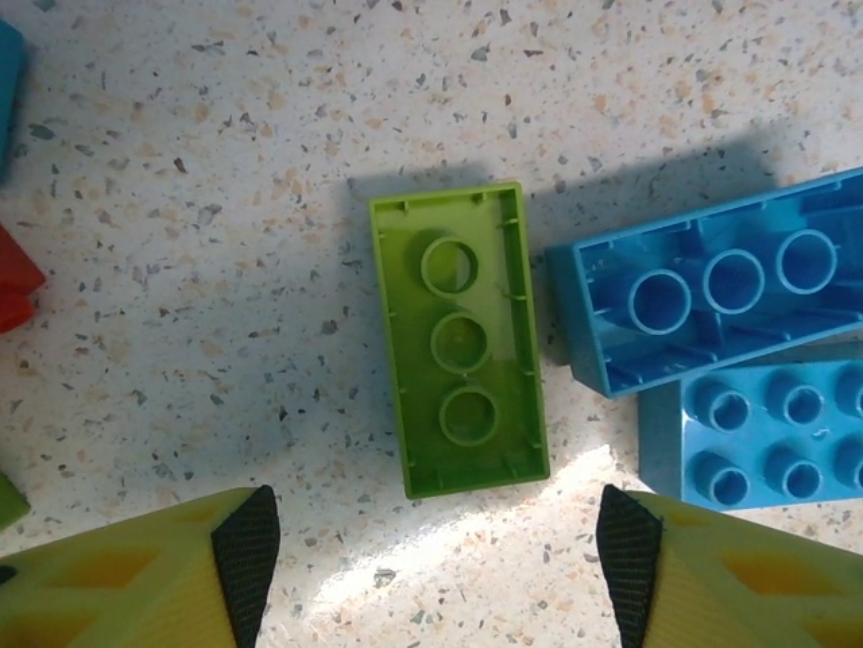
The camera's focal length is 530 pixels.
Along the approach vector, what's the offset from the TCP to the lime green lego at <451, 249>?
4.0cm
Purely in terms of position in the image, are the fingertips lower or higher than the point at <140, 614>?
higher
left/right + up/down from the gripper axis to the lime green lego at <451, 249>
right: 0.2cm, up: 3.6cm
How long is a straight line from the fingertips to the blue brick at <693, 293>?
6.8cm
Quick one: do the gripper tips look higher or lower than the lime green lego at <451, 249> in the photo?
lower
